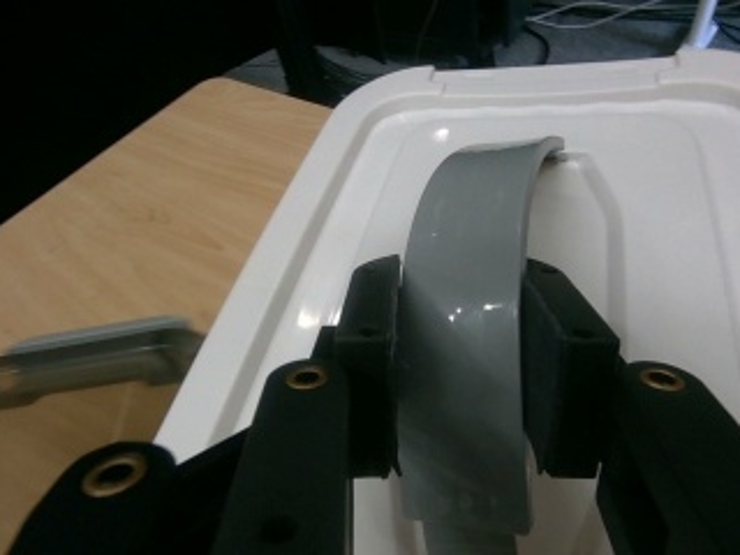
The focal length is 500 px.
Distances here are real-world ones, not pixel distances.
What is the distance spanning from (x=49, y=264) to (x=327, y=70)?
119.3 cm

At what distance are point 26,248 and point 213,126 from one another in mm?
211

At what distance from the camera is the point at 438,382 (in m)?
0.086

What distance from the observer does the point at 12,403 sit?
9.35 inches

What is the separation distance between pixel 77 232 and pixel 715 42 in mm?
1674

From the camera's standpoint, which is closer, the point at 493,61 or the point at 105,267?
the point at 105,267

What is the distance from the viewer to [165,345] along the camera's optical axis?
209 millimetres

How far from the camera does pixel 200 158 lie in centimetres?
51.2

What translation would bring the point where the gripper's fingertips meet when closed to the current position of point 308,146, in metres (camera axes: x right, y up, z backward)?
(-0.075, 0.132, -0.376)

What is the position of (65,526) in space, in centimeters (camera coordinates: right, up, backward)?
(-3.1, -2.5, -5.3)

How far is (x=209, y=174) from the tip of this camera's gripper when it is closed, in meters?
0.430

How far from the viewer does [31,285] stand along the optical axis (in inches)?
17.42

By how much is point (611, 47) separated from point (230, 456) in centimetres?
179.0

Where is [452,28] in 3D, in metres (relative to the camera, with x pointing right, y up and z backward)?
(0.229, 0.693, -1.383)

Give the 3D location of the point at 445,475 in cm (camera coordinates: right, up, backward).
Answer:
(1.3, -3.4, -8.5)

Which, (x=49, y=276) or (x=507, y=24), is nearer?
(x=49, y=276)

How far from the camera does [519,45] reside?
1.613m

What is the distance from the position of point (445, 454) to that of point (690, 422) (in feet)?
0.128

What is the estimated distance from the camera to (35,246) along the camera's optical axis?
0.475 m

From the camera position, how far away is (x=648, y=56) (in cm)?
144.5

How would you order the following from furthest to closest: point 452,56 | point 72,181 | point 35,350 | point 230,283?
1. point 452,56
2. point 72,181
3. point 230,283
4. point 35,350

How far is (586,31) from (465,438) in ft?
6.071

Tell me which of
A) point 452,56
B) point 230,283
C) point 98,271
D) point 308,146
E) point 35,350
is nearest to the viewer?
point 35,350

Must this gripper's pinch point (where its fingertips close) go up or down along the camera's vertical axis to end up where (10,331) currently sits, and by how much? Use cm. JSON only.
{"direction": "down", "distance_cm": 3.6}

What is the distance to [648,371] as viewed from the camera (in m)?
0.070

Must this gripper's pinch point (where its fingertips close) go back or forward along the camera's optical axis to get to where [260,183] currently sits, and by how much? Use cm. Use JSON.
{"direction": "forward", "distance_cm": 35.5}
